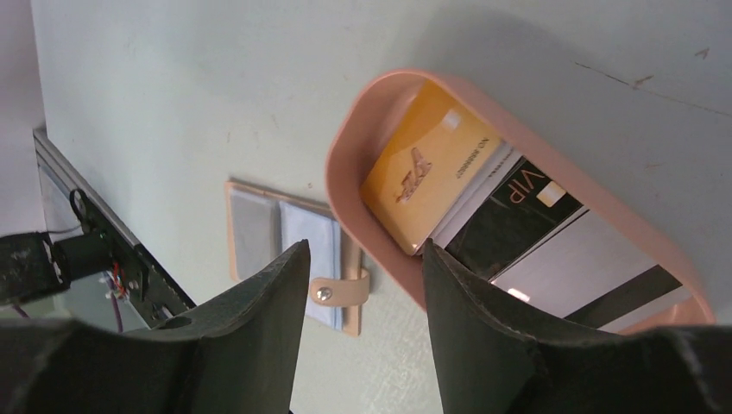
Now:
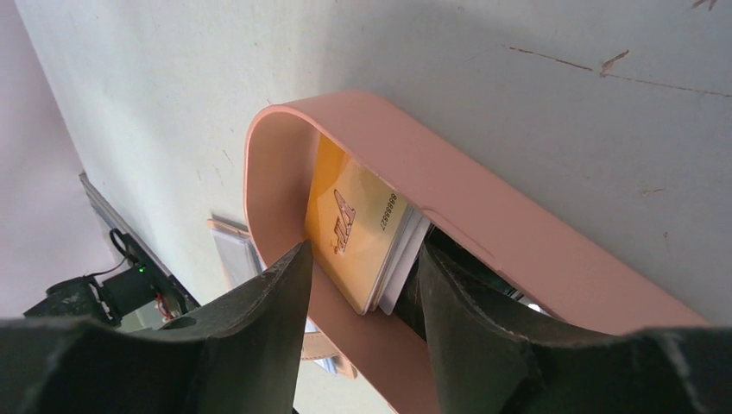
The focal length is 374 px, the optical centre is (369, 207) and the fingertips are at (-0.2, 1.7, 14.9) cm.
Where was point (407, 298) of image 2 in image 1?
[464, 239]
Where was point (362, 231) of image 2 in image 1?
[433, 181]
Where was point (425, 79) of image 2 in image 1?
[504, 76]
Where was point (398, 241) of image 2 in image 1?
[462, 194]
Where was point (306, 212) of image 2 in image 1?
[373, 168]
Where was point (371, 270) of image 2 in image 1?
[432, 216]
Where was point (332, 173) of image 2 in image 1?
[418, 133]
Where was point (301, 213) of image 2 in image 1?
[363, 169]
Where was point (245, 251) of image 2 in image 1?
[270, 211]
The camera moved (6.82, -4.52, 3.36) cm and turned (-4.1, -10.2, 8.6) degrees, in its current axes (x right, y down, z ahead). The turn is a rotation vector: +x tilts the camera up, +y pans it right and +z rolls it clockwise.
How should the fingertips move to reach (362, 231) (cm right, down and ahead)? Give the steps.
Same point in image 1: (433, 181)
Lens distortion: small
With the camera's turn undone = (433, 181) rotated by (4.1, 10.2, -8.6) degrees = (498, 137)
Parallax in x = 498 - 362 = 136 px
Pixels from centre = 498 - 369 = 129 px
Depth = (focal length * move right - pixels from centre * move ahead) / parallax = (374 * 6.82 - 129 * 3.36) / 136 = (2550.68 - 433.44) / 136 = 2117.24 / 136 = 15.6 cm
Right of the camera = (x - centre x) * depth / focal length = (362 - 369) * 15.6 / 374 = -0.3 cm
Down from the camera = (y - centre y) * depth / focal length = (231 - 207) * 15.6 / 374 = 1.0 cm
From the fingertips = (right, down, depth) - fingertips = (-0.3, 1.0, 15.6) - (-0.2, 1.7, 14.9) = (-0.1, -0.7, 0.7) cm
If I closed now, would that point be between the fingertips? maybe
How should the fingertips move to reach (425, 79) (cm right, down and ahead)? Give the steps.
Same point in image 1: (504, 76)
Lens distortion: small
With the camera's turn undone = (504, 76) rotated by (4.1, 10.2, -8.6) degrees = (564, 6)
Parallax in x = 564 - 425 = 139 px
Pixels from centre = 564 - 369 = 195 px
Depth = (focal length * move right - pixels from centre * move ahead) / parallax = (374 * 6.82 - 195 * 3.36) / 139 = (2550.68 - 655.2) / 139 = 1895.48 / 139 = 13.6 cm
Right of the camera = (x - centre x) * depth / focal length = (425 - 369) * 13.6 / 374 = 2.0 cm
Down from the camera = (y - centre y) * depth / focal length = (79 - 207) * 13.6 / 374 = -4.7 cm
From the fingertips = (right, down, depth) - fingertips = (2.0, -4.7, 13.6) - (-0.2, 1.7, 14.9) = (2.2, -6.4, -1.3) cm
If I closed now, would that point be between the fingertips? no
